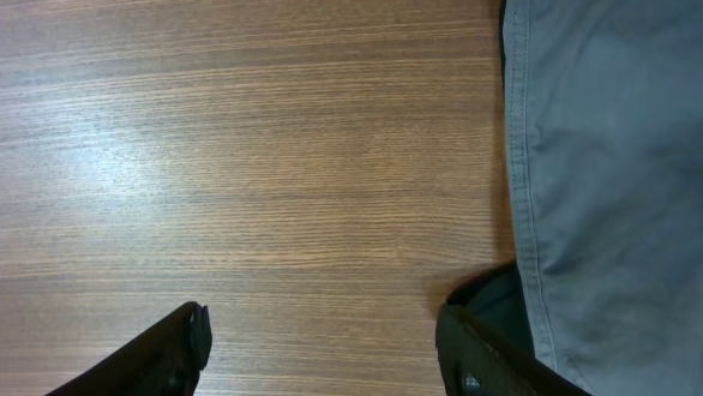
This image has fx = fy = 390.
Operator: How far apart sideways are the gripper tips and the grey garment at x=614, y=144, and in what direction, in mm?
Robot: right: 198
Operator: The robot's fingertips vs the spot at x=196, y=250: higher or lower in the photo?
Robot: lower
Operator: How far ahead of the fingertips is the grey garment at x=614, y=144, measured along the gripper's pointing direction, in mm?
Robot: 178
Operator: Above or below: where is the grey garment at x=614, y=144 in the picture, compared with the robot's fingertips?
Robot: above
